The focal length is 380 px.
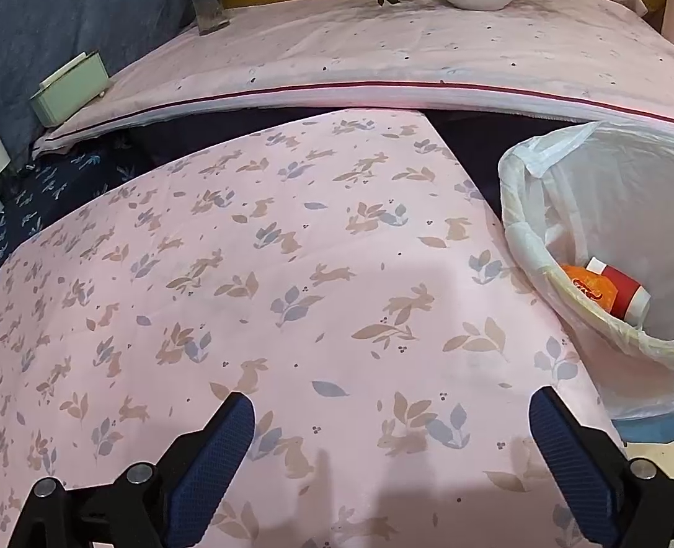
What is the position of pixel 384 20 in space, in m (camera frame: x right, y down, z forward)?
(0.069, -0.454, 0.570)

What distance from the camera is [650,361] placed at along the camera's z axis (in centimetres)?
15.2

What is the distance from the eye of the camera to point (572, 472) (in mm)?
69

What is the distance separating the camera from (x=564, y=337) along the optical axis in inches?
7.32

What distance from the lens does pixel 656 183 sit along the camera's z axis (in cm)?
27.7

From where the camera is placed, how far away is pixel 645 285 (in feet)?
1.098

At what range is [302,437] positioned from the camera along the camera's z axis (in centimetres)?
18.6

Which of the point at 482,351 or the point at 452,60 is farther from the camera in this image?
the point at 452,60

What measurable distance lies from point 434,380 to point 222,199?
254mm

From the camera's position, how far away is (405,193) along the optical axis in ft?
0.941

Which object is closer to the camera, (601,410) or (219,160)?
(601,410)

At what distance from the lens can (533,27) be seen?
46.5 cm

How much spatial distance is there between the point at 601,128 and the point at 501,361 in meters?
0.258

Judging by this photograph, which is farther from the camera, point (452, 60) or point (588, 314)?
point (452, 60)

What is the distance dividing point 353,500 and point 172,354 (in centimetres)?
15.2

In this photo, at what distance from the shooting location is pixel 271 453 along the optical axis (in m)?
0.183

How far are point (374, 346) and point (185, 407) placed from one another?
0.123m

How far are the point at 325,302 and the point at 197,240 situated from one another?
0.470 ft

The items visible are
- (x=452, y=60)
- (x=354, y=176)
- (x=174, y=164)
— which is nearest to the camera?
(x=354, y=176)

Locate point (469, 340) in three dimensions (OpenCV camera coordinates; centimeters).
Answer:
(7.2, 3.6, 19.8)

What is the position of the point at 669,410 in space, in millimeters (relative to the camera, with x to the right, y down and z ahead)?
(203, 85, 158)

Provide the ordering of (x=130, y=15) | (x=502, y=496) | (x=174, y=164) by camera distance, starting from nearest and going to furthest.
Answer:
(x=502, y=496)
(x=174, y=164)
(x=130, y=15)

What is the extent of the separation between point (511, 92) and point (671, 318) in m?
0.305
